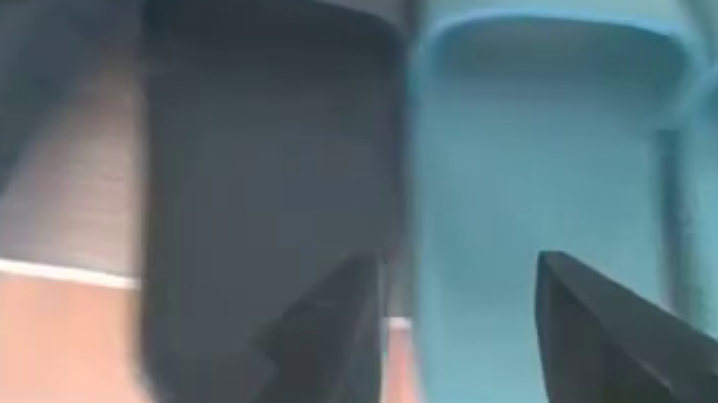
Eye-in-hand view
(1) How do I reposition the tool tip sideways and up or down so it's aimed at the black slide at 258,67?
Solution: 6cm left, 1cm up.
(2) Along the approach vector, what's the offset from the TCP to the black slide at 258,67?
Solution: Approximately 16cm.
